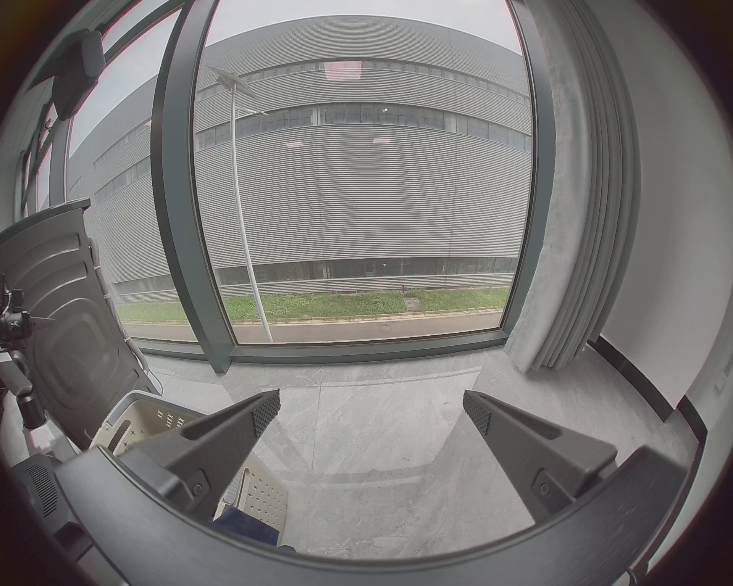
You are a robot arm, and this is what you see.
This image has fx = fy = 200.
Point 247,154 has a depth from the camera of 548 mm.
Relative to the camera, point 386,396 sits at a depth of 704 mm.
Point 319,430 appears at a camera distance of 574 mm.
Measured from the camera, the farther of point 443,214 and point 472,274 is point 472,274.
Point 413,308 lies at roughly 879 mm from the camera.
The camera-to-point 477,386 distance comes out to 712 mm.
